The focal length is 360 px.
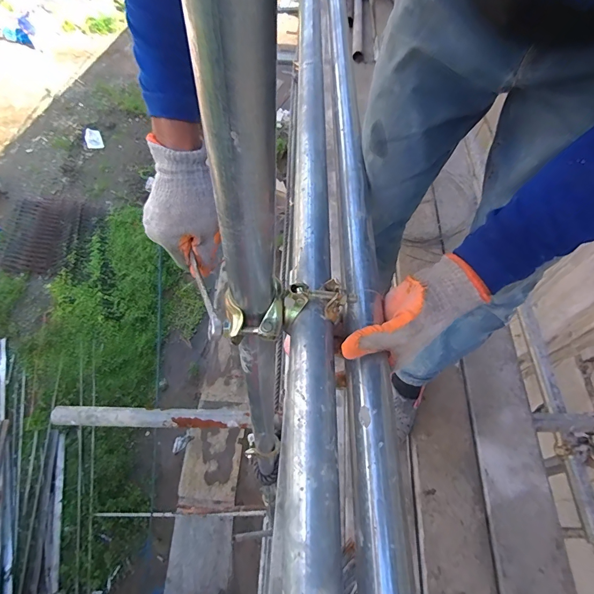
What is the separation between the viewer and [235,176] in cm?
23.8

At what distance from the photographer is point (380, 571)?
285 millimetres

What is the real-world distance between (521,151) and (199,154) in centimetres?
39.9

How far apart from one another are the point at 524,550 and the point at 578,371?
0.841 meters

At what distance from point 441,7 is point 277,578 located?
97.0cm

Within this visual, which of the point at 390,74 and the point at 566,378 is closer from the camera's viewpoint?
the point at 390,74

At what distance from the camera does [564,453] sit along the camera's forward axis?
3.079 feet

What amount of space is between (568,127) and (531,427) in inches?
30.13

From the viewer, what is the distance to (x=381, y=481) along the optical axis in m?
0.320

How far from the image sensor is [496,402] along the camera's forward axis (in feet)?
3.041

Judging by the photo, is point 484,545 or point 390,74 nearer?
point 390,74

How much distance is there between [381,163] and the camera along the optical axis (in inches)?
20.36

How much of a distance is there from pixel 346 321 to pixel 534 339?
985mm

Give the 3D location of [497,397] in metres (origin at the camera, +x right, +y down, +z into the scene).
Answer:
(0.516, 0.259, 0.932)

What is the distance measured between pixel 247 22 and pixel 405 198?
424 millimetres

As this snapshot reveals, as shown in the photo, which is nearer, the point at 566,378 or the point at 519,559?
the point at 519,559

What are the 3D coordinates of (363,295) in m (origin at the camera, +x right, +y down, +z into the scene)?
(0.078, -0.002, 0.426)

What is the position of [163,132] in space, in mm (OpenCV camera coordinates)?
(-143, -176, 387)

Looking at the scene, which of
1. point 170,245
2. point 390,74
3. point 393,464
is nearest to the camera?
point 393,464

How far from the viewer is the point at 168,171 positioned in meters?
0.410

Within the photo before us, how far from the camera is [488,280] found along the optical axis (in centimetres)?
36.1

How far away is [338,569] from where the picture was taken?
0.879 ft

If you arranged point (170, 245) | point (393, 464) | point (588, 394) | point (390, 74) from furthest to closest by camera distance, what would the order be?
point (588, 394)
point (390, 74)
point (170, 245)
point (393, 464)
